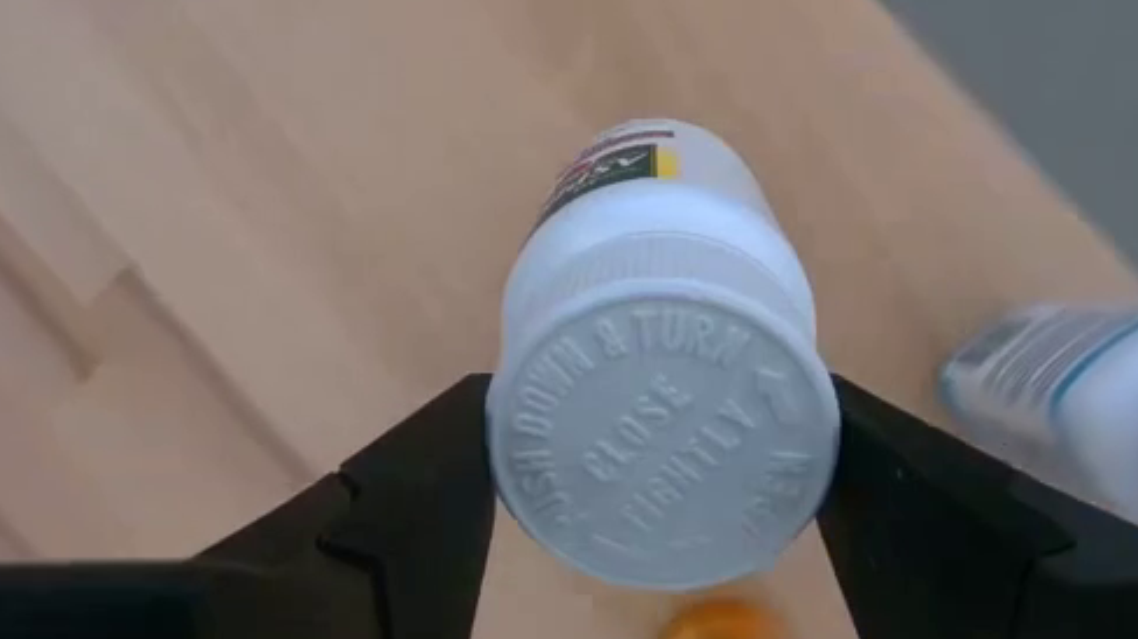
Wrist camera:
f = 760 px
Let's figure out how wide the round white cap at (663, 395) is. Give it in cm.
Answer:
4.0
